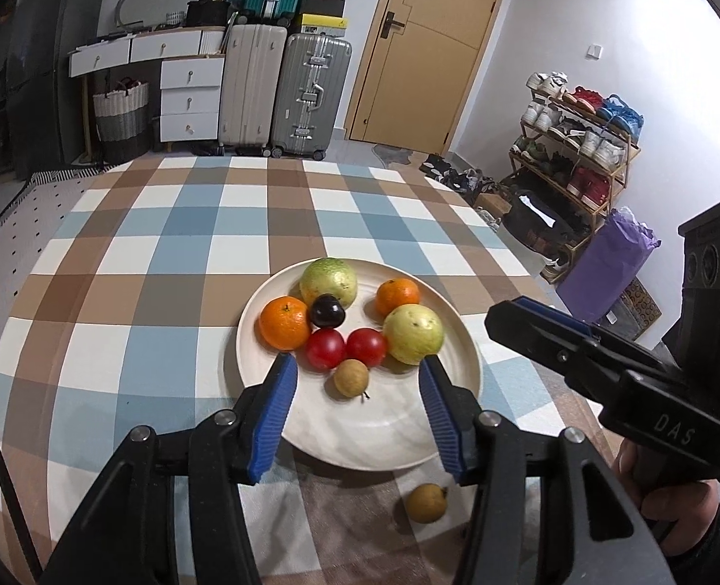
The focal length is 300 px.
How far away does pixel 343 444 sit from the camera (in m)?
0.187

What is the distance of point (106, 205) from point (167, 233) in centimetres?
14.3

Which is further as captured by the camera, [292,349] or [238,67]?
[238,67]

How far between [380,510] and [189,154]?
5.936 feet

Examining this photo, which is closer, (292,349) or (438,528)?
(438,528)

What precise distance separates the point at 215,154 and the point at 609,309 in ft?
7.437

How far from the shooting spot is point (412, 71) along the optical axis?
5.893 feet

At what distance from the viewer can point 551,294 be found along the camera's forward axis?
4.232 ft

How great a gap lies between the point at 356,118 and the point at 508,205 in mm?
1321

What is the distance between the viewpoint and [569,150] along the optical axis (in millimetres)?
1221

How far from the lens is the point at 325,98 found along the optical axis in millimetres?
1373

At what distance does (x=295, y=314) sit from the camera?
21.8 cm

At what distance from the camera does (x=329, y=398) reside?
0.212 metres

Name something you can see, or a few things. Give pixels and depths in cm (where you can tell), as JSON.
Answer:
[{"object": "cream plate", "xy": [376, 435], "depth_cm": 20.0}, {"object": "woven basket", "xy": [122, 119]}, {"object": "table", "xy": [172, 250], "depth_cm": 27.6}, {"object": "shoe rack", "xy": [575, 143], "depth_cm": 103.4}, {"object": "small brown longan", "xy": [352, 378], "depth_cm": 20.3}, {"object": "dark plum", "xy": [326, 311], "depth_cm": 21.5}]

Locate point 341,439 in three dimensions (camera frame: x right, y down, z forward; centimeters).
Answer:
(-1.3, 10.2, 19.1)

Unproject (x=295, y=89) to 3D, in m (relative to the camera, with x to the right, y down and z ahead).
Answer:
(-0.337, -1.066, 1.289)

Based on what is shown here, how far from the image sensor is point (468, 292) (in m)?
0.353

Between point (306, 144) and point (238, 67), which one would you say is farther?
point (306, 144)
